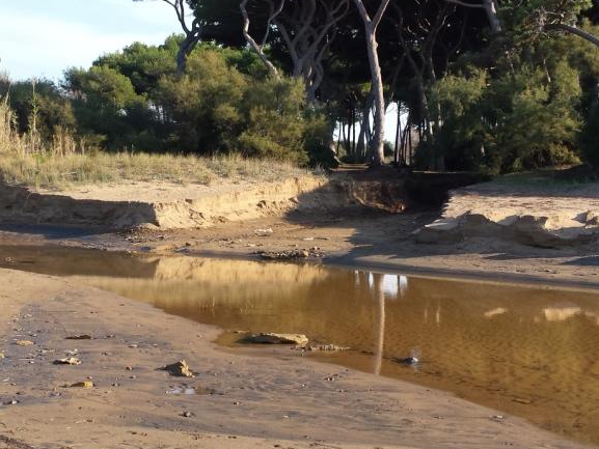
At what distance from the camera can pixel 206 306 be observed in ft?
32.5

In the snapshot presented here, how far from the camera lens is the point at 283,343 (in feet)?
25.4

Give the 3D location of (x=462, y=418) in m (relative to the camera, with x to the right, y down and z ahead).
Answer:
(1.09, 1.31, 5.58)

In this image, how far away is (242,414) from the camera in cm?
531

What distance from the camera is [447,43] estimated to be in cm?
3406

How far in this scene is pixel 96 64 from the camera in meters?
39.6

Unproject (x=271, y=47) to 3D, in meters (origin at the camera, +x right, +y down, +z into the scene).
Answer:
(-1.28, -8.09, 36.77)

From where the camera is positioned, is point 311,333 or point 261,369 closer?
point 261,369

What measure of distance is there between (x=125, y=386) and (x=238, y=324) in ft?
10.1

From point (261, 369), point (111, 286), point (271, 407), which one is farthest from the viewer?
point (111, 286)

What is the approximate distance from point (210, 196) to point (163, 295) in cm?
688

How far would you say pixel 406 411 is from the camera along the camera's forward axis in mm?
5625

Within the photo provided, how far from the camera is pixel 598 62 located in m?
22.3

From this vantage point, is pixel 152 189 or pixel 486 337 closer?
pixel 486 337

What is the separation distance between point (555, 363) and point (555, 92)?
1541 centimetres

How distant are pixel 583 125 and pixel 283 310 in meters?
13.2

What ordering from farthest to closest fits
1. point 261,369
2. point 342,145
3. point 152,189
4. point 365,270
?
1. point 342,145
2. point 152,189
3. point 365,270
4. point 261,369

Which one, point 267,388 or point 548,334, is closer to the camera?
point 267,388

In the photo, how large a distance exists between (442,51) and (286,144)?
14.4 m

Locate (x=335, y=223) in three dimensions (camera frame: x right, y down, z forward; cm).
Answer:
(82, -3, 1870)

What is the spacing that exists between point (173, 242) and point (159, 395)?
9.82 m

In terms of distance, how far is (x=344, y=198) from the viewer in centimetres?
2089

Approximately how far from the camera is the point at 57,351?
6902 millimetres
